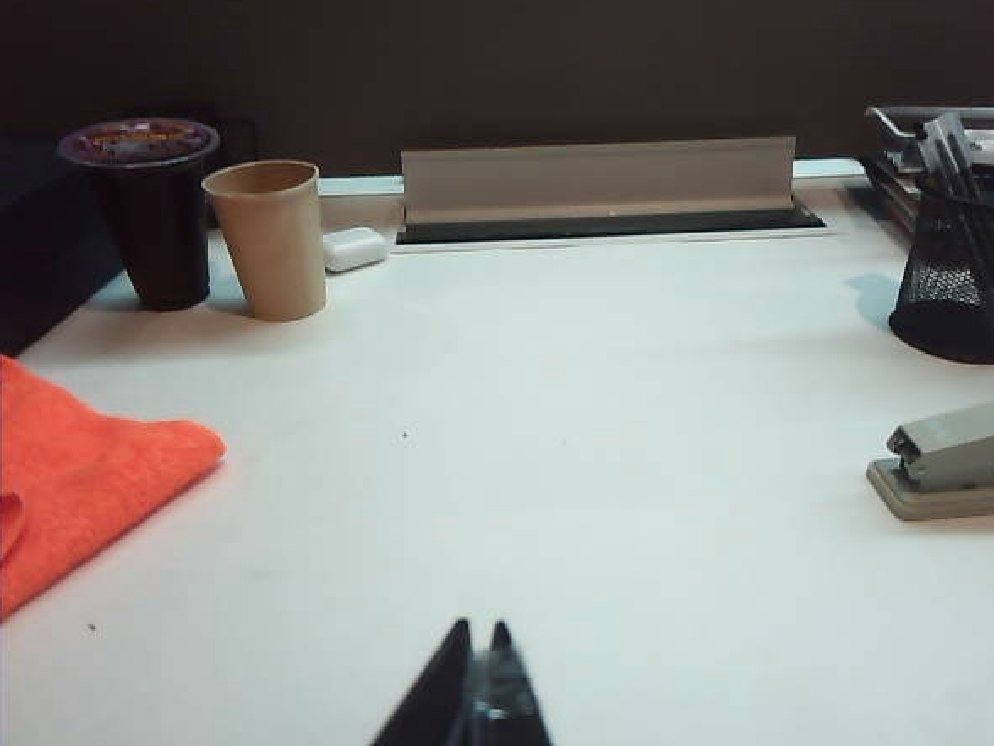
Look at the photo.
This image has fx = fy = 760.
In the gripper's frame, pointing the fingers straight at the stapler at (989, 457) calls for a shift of 0.20 m to the right and 0.13 m down.
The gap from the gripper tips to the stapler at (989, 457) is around 0.32 m.
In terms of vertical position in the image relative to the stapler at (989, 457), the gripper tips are further down.
